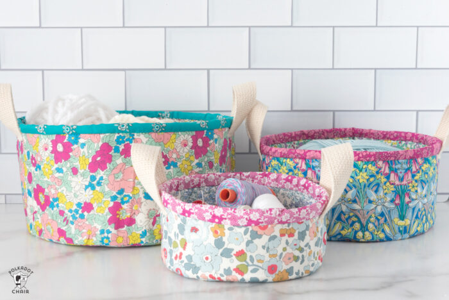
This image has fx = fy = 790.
Guess how far the white yarn ball at (70, 111) is from the lens. In centimeters, please. Roughly is fine. Leave out the unit. -> 105
What depth would a depth sensor at the camera report for the fabric basket at (243, 230) in centimeters? Roughly is fine. Leave out the unit. -> 88
How far is it from the white yarn ball at (70, 111) over to the fabric basket at (243, 230) in centimeters? Roughly is fine. Leave out the unit. -> 31
